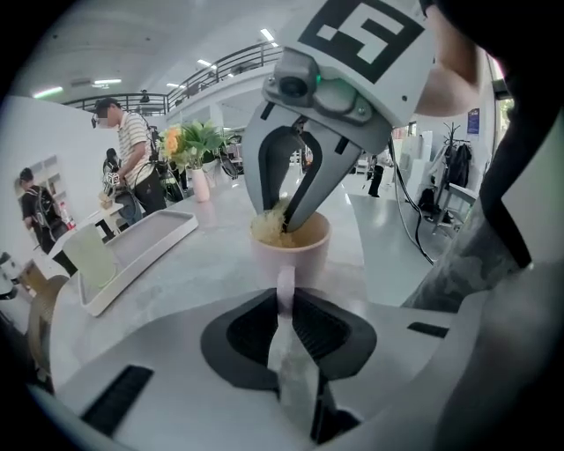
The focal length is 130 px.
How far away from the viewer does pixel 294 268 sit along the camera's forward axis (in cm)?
11.0

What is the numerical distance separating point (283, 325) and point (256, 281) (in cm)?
6.9

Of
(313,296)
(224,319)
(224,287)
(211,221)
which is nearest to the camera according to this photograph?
(224,319)

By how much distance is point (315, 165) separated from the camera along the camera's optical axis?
0.099 metres

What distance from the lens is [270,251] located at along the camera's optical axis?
0.108m

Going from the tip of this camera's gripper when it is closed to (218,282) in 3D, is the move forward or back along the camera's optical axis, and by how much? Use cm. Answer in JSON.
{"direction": "forward", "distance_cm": 6.3}

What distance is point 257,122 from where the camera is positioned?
9.3 centimetres

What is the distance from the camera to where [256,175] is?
0.113 m

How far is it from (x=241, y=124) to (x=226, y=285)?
4.547 metres

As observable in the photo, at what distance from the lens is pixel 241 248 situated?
0.779 feet

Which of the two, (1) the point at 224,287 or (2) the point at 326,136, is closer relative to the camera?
(2) the point at 326,136

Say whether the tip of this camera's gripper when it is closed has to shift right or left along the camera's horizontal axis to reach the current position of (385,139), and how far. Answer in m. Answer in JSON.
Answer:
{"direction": "right", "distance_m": 0.067}

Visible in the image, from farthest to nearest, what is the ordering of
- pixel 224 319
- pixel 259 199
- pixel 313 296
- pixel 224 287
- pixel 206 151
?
pixel 206 151 > pixel 224 287 > pixel 259 199 > pixel 313 296 > pixel 224 319

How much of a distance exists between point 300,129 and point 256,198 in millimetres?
72

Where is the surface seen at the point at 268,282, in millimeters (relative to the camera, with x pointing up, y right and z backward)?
(-56, -14, -122)

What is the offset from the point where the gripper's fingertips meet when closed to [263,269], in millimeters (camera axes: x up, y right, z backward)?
(11, -26, -11)

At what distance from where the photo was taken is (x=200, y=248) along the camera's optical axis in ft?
0.778

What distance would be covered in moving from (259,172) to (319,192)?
0.054 meters

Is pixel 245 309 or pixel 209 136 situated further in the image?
pixel 209 136

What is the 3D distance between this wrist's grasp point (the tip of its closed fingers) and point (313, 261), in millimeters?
29

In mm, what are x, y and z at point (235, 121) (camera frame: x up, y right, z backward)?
(3060, -1395, -3260)

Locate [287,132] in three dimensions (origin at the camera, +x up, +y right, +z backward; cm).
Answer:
(7.5, 0.4, -9.6)

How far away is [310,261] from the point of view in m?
0.111

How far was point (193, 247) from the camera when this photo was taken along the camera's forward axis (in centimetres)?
24.2

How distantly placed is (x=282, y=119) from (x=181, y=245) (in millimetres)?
297

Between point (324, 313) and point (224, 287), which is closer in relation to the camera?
point (324, 313)

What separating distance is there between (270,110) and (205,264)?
23.0cm
